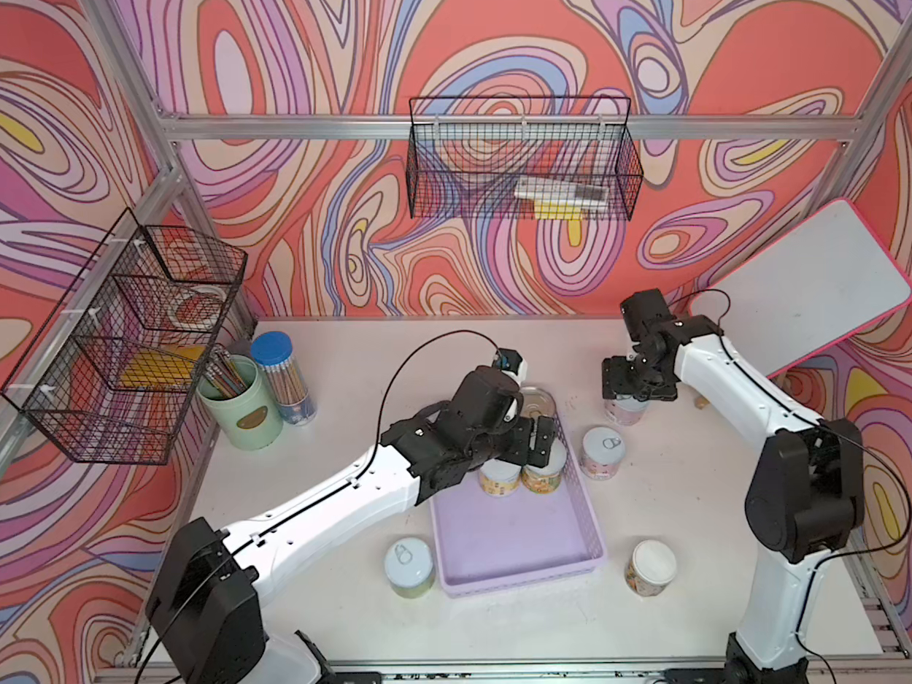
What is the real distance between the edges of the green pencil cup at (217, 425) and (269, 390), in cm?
11.1
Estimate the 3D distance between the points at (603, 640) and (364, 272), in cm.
83.9
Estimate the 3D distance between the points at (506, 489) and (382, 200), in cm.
59.7
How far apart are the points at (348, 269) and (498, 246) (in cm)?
33.0
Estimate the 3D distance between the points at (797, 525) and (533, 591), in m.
0.443
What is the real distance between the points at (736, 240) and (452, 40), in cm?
68.6
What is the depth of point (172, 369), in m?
0.732
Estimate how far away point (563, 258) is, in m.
1.153
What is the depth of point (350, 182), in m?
1.008
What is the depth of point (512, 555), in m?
0.904
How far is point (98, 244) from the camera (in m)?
0.741
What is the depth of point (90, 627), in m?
0.770
